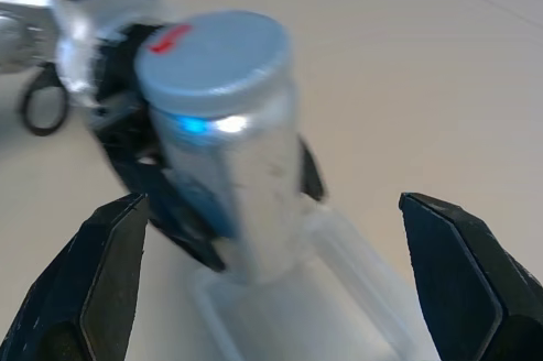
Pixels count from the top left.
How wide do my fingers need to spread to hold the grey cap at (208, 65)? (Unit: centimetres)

5 cm

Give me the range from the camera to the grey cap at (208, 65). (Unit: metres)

0.13 m

